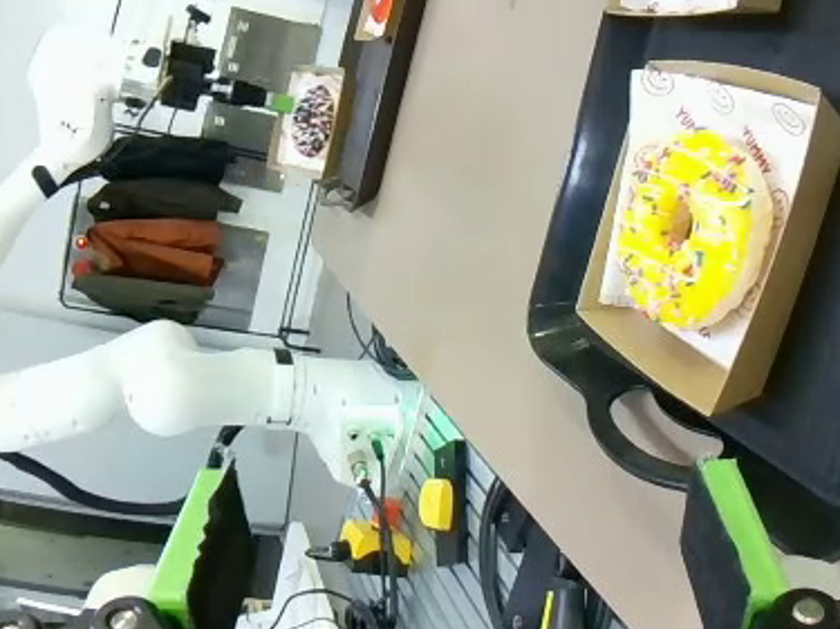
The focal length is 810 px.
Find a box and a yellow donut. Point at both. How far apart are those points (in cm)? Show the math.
Box: at (711, 388), depth ~ 34.7 cm
Yellow donut: at (697, 224), depth ~ 36.1 cm
Offset in the image plane ~ 7.3 cm
Depth offset = 36.1 - 34.7 = 1.4 cm
Total distance = sqrt(offset in the image plane**2 + depth offset**2) = sqrt(7.3**2 + 1.4**2) = 7.4 cm
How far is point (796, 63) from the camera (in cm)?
35.8
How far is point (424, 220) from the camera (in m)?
0.800
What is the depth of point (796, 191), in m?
0.315
